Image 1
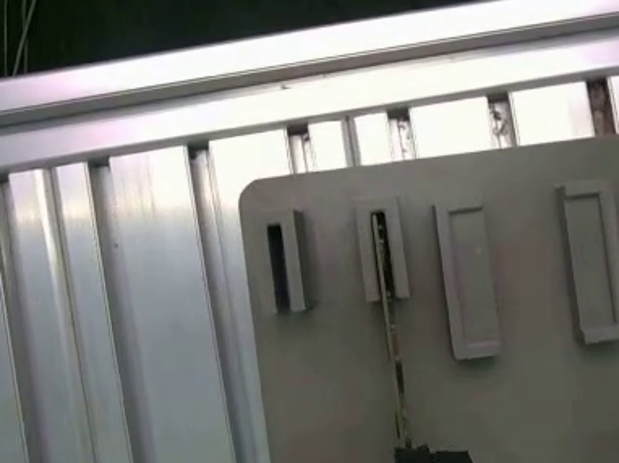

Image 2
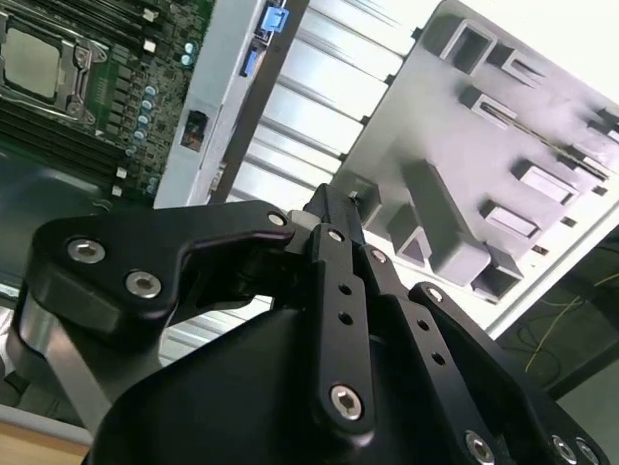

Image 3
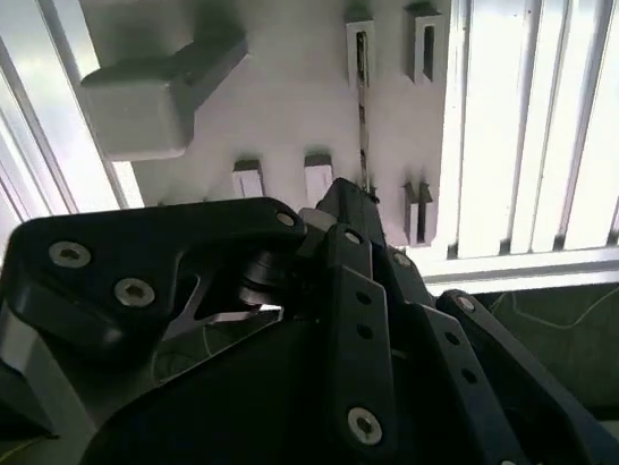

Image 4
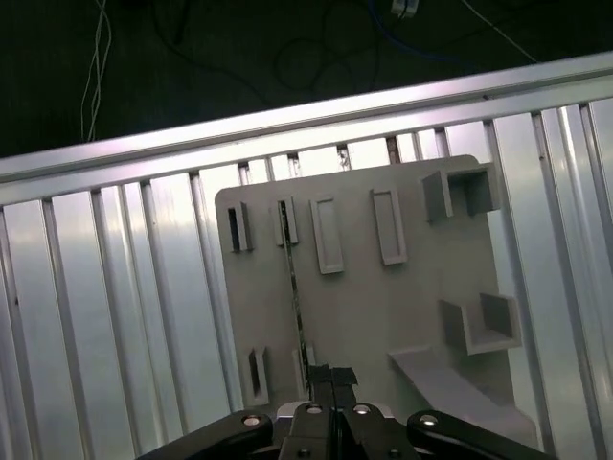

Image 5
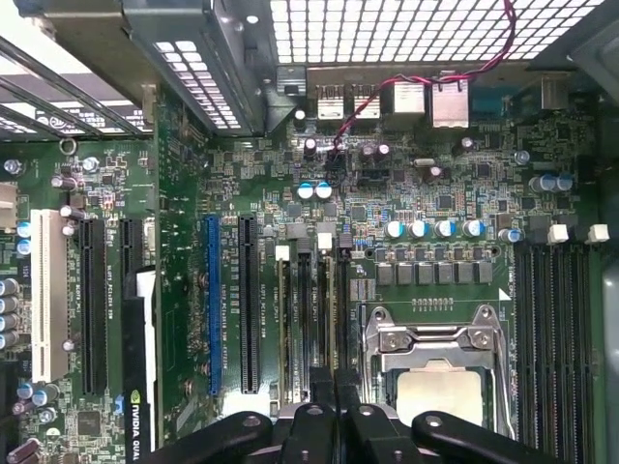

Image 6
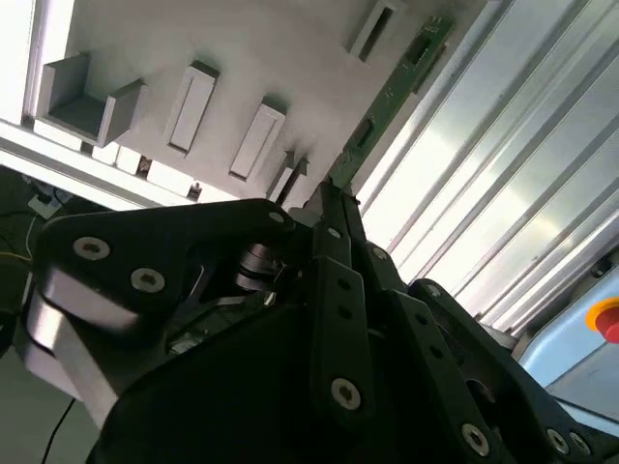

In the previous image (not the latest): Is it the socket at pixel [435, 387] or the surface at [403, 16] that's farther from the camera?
The socket at pixel [435, 387].
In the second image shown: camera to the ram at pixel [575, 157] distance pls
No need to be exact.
0.33 m.
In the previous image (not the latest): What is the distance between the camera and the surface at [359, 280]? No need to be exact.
0.20 m.
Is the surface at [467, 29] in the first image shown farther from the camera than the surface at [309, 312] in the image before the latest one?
Yes.
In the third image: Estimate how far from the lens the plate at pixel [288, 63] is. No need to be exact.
0.27 m.
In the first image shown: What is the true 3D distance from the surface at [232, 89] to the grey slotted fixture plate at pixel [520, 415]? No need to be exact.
0.17 m.
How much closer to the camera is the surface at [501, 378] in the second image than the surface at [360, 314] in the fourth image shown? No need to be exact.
0.19 m.
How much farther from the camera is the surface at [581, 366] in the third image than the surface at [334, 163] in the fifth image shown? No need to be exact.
1.36 m.
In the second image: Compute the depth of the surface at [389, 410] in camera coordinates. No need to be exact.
0.08 m.
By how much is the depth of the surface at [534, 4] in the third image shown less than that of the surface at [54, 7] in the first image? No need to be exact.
0.90 m.
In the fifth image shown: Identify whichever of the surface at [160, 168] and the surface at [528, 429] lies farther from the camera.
The surface at [528, 429].
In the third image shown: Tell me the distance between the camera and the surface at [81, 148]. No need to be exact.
0.31 m.
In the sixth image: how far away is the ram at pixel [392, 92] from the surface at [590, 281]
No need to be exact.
0.27 m.
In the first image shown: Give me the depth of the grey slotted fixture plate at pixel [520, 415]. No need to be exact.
0.23 m.
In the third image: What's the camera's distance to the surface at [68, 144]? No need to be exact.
0.31 m.
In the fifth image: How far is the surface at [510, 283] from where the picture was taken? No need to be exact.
0.20 m.
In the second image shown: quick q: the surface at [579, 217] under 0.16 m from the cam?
No.
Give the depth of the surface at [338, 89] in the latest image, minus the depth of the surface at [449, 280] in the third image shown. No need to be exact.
-0.12 m.
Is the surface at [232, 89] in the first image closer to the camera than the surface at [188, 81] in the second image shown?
Yes.
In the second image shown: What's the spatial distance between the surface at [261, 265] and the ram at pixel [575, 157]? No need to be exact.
0.33 m.
